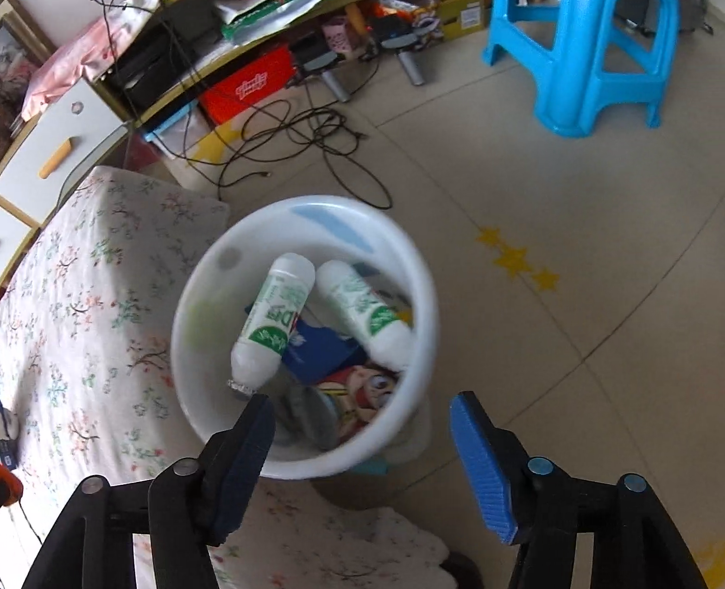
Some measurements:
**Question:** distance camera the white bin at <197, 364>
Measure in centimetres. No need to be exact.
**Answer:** 19 cm

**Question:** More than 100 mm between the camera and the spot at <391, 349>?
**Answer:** yes

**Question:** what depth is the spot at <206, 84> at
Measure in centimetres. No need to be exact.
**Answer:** 51 cm

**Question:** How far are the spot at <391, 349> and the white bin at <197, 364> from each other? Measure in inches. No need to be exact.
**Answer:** 5 in

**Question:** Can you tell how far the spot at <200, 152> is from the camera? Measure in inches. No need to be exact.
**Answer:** 24 in

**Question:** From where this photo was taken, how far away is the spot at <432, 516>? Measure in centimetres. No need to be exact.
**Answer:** 31 cm

